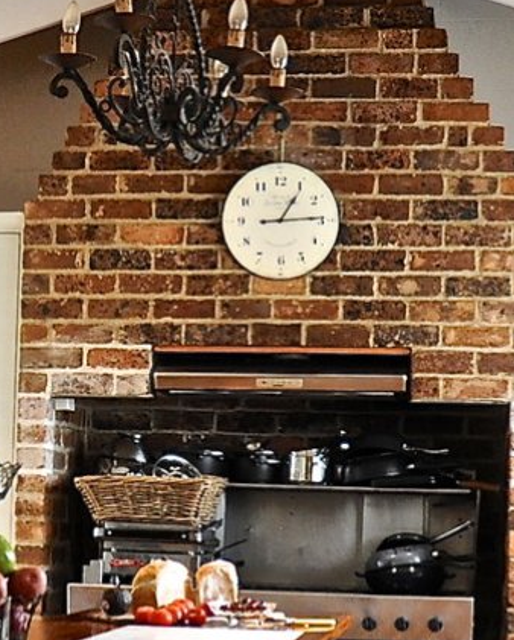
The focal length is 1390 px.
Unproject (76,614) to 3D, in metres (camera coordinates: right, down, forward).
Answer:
(-0.48, 0.78, 3.69)

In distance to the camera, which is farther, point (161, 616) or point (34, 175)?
point (34, 175)

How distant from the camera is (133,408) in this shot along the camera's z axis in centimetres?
559

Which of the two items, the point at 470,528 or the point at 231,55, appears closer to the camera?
the point at 231,55

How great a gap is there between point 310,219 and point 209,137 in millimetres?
1600

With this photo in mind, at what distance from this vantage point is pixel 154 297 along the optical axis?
518 cm

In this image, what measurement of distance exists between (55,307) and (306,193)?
3.33ft

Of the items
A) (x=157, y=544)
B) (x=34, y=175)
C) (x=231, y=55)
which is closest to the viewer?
(x=231, y=55)

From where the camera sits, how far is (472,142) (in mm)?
5044

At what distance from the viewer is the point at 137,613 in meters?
3.36

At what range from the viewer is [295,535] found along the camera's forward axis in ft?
17.7

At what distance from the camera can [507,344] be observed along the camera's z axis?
4.94 meters

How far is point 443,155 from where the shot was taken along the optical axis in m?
5.05

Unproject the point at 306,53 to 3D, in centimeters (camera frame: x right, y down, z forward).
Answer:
(19, -97, 518)

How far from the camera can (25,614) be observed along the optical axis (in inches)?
97.9

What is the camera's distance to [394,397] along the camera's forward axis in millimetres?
5264

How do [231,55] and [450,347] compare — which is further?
[450,347]

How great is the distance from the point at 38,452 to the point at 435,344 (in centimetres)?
150

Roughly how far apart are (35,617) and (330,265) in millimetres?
1899

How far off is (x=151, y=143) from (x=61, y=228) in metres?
1.81

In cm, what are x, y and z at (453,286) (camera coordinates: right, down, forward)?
(71, -12, 499)

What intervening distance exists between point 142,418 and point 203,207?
3.13 ft

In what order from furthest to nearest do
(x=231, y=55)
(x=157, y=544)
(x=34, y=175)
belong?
(x=34, y=175) > (x=157, y=544) > (x=231, y=55)
